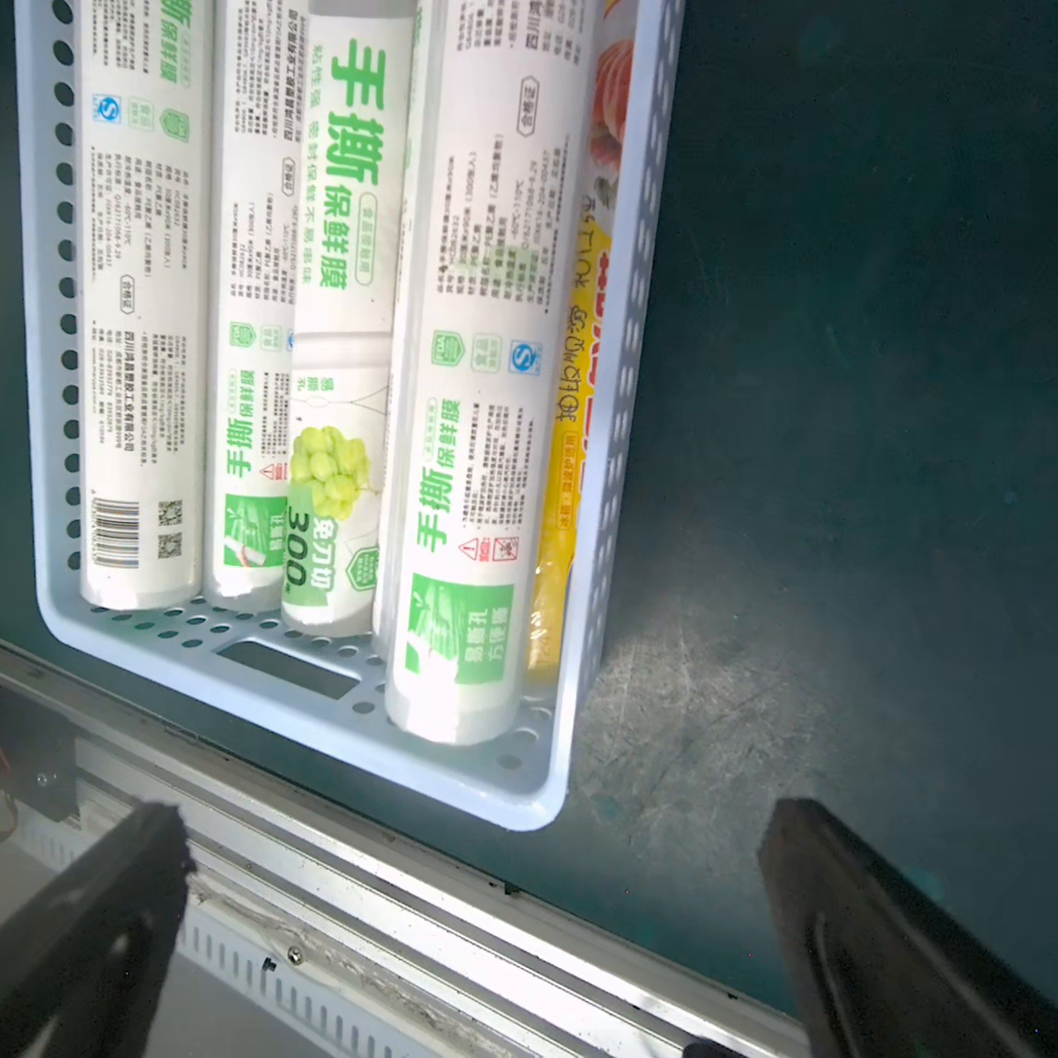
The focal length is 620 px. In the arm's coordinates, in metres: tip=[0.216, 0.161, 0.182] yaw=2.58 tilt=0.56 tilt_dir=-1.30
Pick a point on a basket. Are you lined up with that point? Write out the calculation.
Basket: at (301, 684)
Going straight down, the gripper lands at: (597, 655)
Error right in the image: about -0.122 m
Error up in the image: about -0.035 m
Image right, in the arm's axes = (cos(yaw), sin(yaw)) = (cos(2.58), sin(2.58)) = (-0.846, 0.533)
Image up, in the arm's axes = (-sin(yaw), cos(yaw)) = (-0.533, -0.846)
Move = error right * image right + error up * image up = -0.122 * (-0.846, 0.533) + (-0.035) * (-0.533, -0.846) = (0.122, -0.035) m
Goal = tip + move = (0.216, 0.161) + (0.122, -0.035) = (0.338, 0.126) m
Length of the move = sqrt(0.122^2 + (-0.035)^2) = 0.127 m
Lined up (within 0.02 m)? 0.127 >= 0.02, so no
